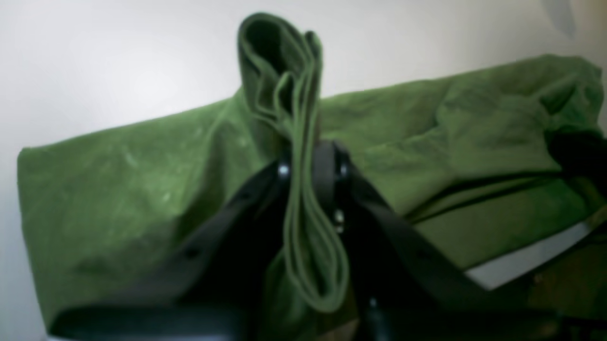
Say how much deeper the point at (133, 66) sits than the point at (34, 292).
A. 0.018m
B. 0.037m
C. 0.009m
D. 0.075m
B
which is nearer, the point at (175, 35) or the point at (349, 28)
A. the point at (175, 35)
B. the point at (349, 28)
A
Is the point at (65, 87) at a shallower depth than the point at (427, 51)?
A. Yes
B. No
A
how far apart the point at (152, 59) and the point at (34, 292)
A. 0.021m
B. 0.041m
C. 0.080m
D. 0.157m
D
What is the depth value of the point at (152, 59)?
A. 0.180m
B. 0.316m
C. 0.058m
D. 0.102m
A
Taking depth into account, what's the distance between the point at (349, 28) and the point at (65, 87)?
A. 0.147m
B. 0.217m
B
